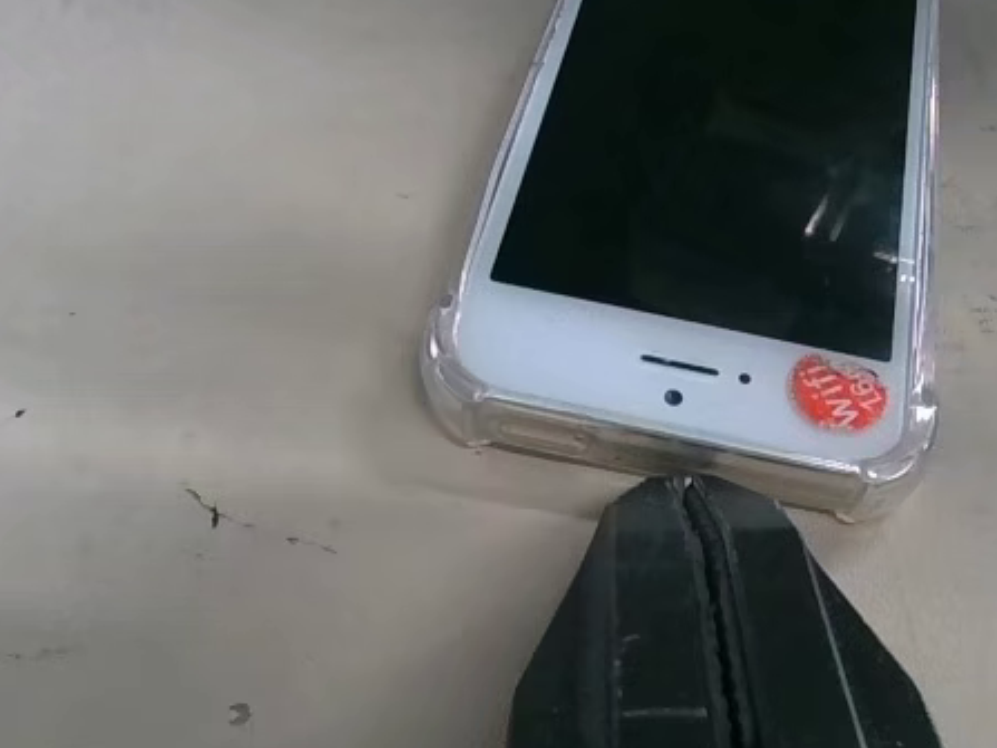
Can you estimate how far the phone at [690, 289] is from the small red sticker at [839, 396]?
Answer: 22 millimetres
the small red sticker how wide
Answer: 11 millimetres
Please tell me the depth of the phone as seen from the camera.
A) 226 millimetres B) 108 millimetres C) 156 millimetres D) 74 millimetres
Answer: B) 108 millimetres
